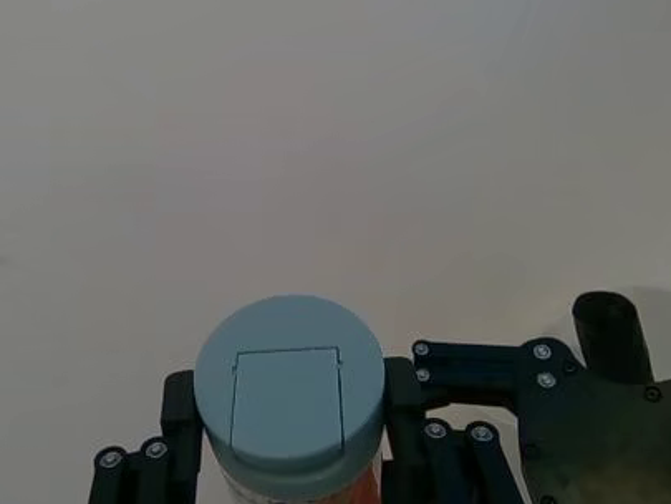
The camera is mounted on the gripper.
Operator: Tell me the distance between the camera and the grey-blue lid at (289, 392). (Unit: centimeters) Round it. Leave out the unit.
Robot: 17
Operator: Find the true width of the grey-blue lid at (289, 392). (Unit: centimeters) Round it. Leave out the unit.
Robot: 5
